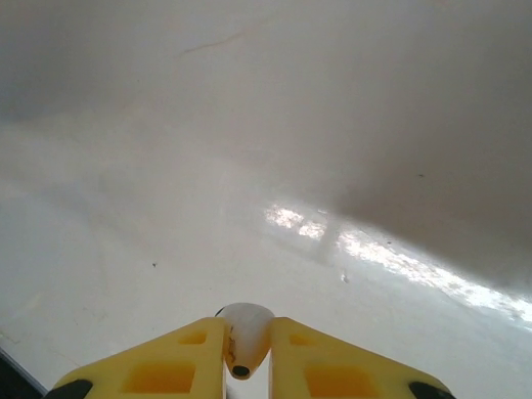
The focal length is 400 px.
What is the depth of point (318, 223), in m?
0.12
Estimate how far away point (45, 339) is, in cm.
26.3
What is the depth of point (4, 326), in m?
0.30
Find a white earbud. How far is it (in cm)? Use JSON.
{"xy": [246, 343], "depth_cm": 8.4}
